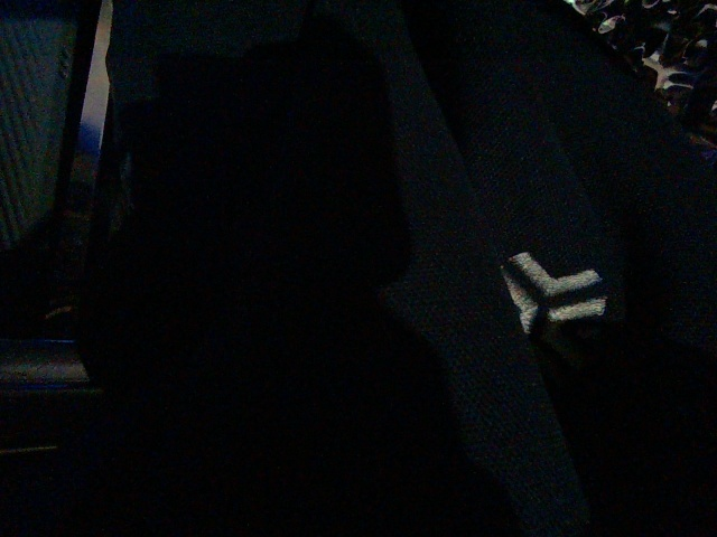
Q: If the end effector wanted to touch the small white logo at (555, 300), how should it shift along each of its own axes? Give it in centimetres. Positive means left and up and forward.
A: [-2.8, +1.9, -0.6]
